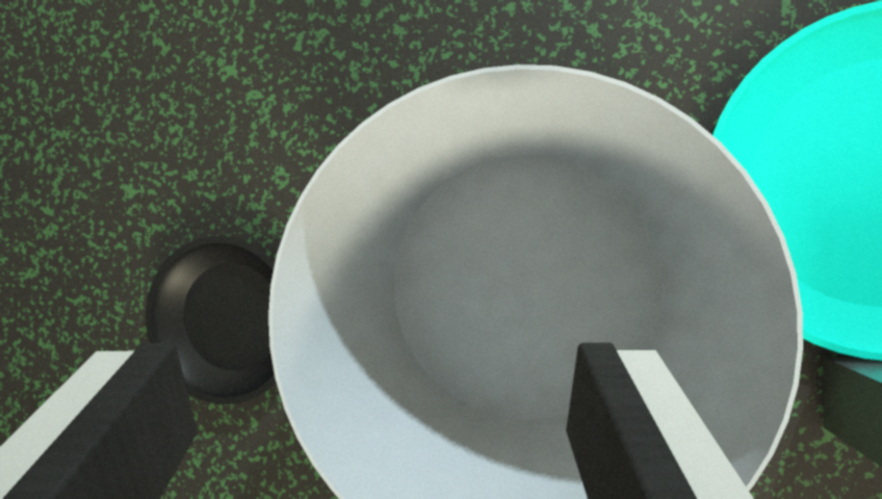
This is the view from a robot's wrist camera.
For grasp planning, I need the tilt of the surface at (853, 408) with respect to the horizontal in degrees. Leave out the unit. 90
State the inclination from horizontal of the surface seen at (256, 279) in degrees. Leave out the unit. 2
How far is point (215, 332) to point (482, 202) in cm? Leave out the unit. 16.6
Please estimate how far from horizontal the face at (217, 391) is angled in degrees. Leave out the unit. 51
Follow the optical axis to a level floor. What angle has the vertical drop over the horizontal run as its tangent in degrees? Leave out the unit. 79
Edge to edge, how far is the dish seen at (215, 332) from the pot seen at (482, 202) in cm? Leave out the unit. 4.7
